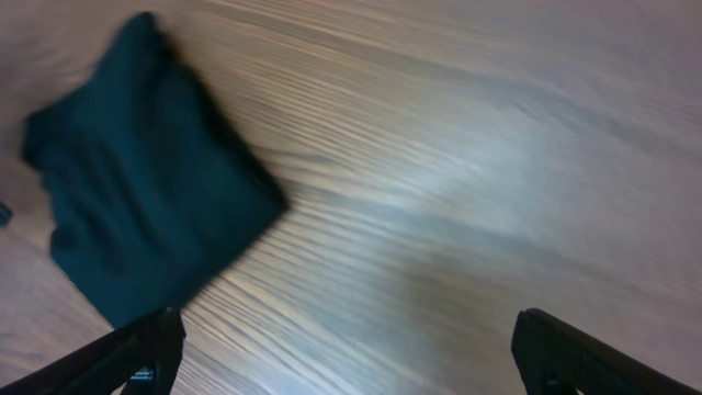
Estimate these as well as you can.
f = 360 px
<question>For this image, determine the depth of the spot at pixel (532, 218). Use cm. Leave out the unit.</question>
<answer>24.1</answer>
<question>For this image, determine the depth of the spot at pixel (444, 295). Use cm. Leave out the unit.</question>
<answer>25.3</answer>
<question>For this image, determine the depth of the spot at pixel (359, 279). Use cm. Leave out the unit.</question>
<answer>27.0</answer>
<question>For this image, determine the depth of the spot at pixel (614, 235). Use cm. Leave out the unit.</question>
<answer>22.8</answer>
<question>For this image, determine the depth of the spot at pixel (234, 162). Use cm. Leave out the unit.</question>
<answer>28.6</answer>
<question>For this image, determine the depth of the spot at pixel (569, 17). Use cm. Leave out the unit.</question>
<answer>24.3</answer>
